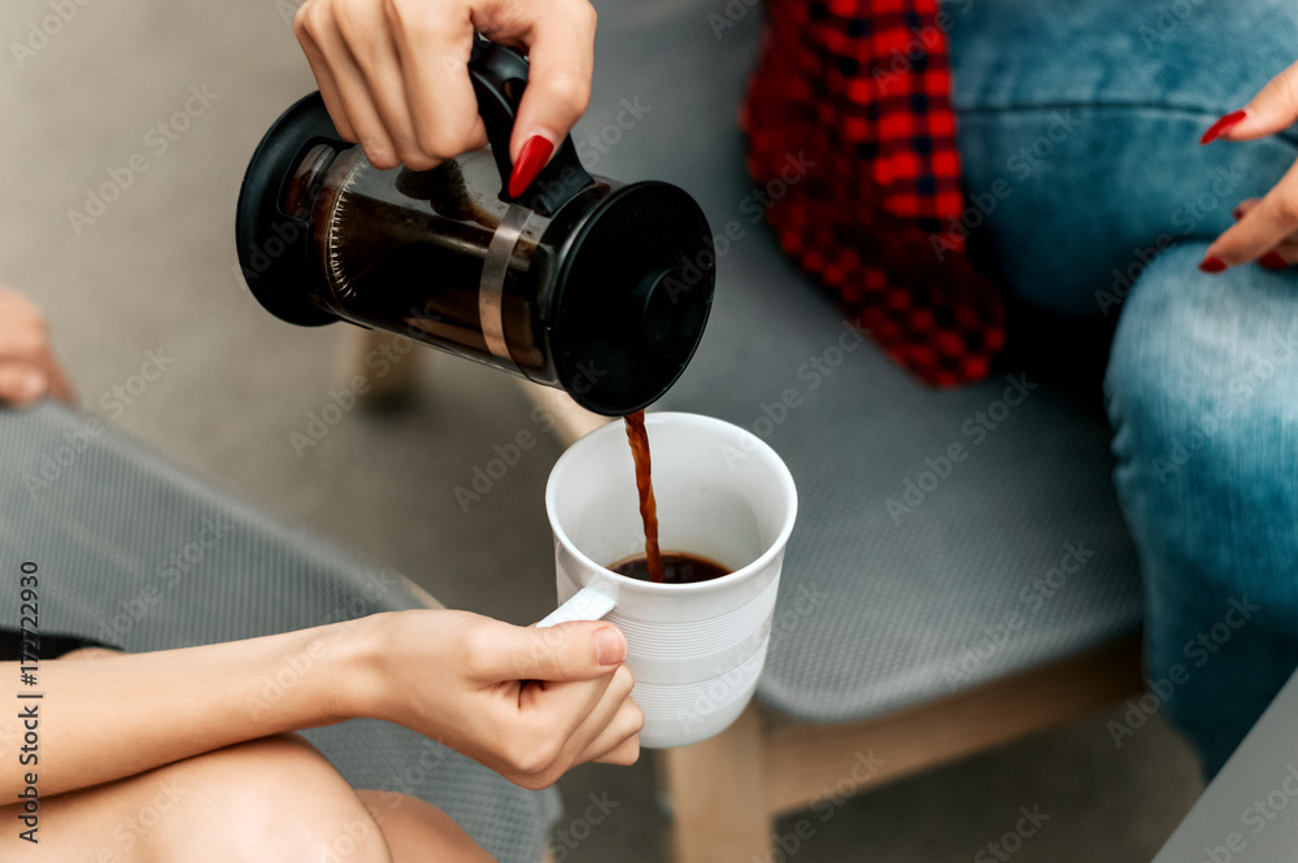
The true width of the white plastic cup at pixel [692, 519] is 8.2cm.
To fit around the french press coffee maker, the fingers should spread 9.8cm.
Seen from the camera, the black handle of french press lies at a depth of 49.9cm.
